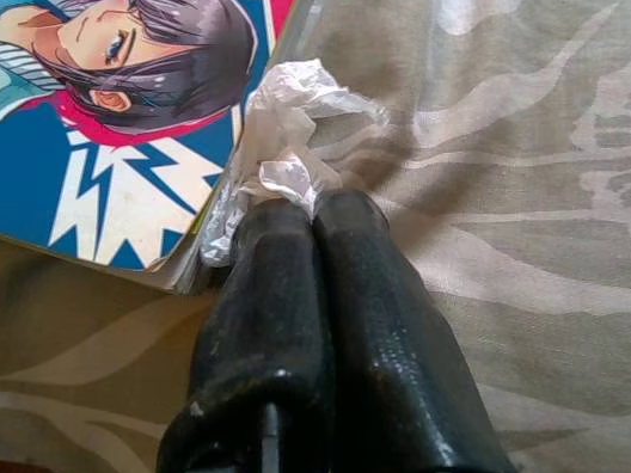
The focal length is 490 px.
Can you tell how far the spot at pixel [1, 332] is from the camera? Give it in centimetres. Format: JSON
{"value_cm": 11.9}
The spot at pixel [17, 397] and the spot at pixel [178, 345]: distance? Give it in centimetres. Format: JSON
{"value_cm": 4.8}
Camera-to-spot at pixel [220, 51] range? Give it in centimetres. Format: JSON
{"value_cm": 11.2}
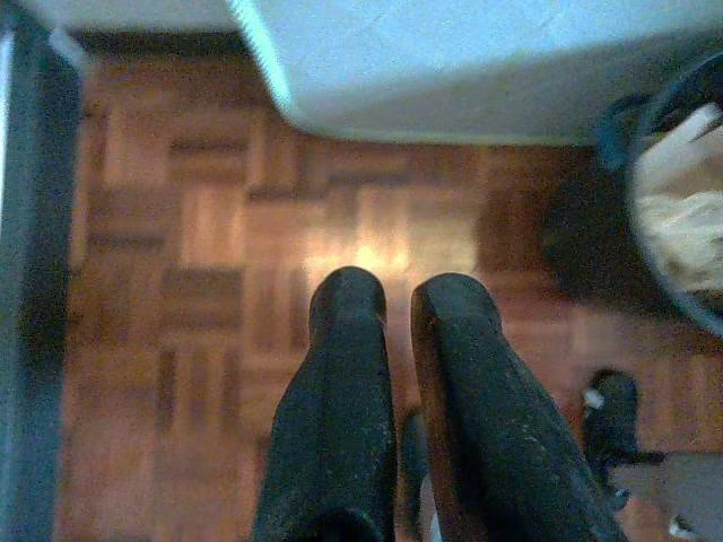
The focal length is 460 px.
Can you tell how far the spot at pixel [208, 355] is from the camera? Give it in centimetres. Format: JSON
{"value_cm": 63.7}
The spot at pixel [436, 146] and the spot at pixel [303, 258]: distance? Give it in centimetres. Format: JSON
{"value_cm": 24.2}
Camera-to-spot at pixel [366, 82] range? Give it in centimetres. Format: JSON
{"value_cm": 48.6}
